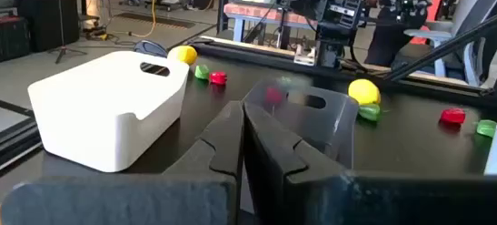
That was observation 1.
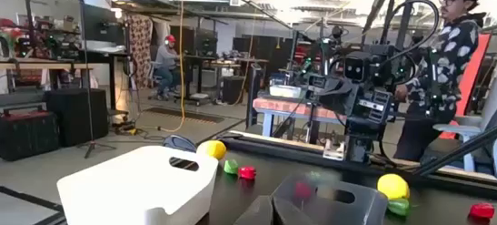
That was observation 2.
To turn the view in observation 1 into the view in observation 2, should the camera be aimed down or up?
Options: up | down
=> up
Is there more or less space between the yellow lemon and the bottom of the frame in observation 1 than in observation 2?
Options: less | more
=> more
